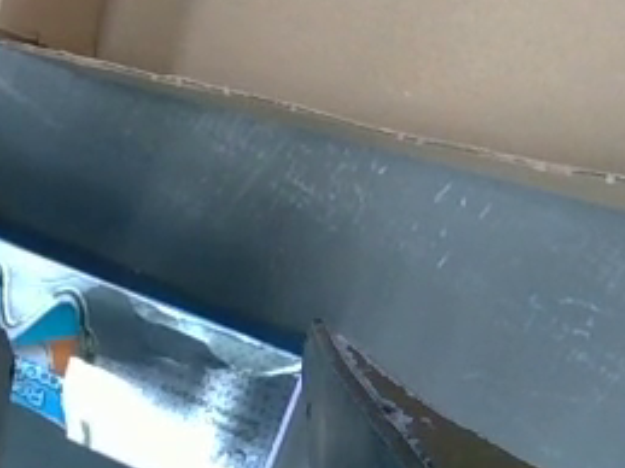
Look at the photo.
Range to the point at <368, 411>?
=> Its depth is about 4.3 in.
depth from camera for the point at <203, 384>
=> Roughly 9.5 in.
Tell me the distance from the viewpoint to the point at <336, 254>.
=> Maybe 11.2 in.
